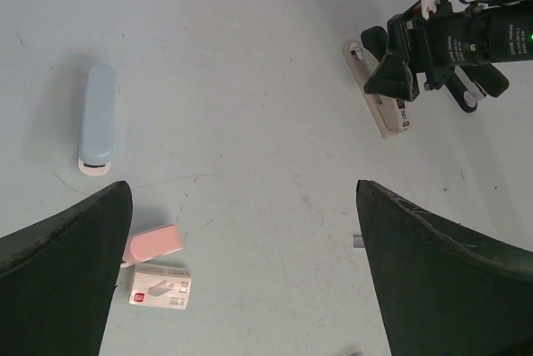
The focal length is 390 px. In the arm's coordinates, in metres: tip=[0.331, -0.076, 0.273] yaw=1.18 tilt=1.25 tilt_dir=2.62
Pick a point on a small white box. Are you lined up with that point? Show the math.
Small white box: pixel (160, 289)
Spot straight below the gripper: (154, 240)
Error right in the picture ≈ 0.013 m
Error up in the picture ≈ -0.041 m
Picture right, in the arm's axes = (cos(yaw), sin(yaw)) = (cos(1.18), sin(1.18)) = (0.381, 0.925)
Picture up, in the arm's axes = (-sin(yaw), cos(yaw)) = (-0.925, 0.381)
Move = error right · picture right + error up · picture up = 0.013 · (0.381, 0.925) + (-0.041) · (-0.925, 0.381) = (0.043, -0.004) m
New position = tip + move = (0.331, -0.076) + (0.043, -0.004) = (0.374, -0.080) m
Distance to move = √(0.043² + (-0.004)²) = 0.043 m
Lined up (within 0.02 m)? 0.043 ≥ 0.02, so no
